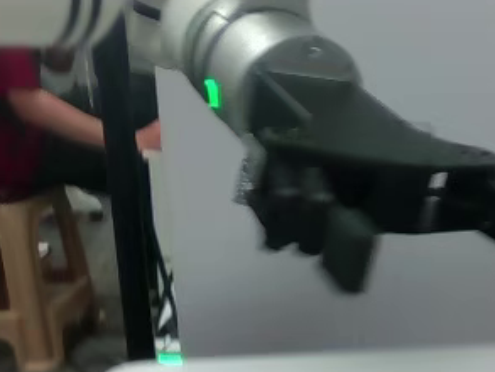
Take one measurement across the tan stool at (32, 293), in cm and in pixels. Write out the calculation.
Physical size ≈ 40.8 cm
Edge pixels: (32, 198), (32, 371)
Apparent size = 371 − 198 = 173 px
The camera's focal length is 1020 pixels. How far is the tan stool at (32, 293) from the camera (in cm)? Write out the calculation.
Depth = focal length × physical size / apparent size = 1020 × 40.8 / 173 = 240.6 cm
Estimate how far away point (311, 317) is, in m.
0.869
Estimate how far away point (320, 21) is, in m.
0.796
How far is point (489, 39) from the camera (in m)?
0.809
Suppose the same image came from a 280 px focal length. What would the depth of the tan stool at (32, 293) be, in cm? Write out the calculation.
Depth = focal length × physical size / apparent size = 280 × 40.8 / 173 = 66.0 cm
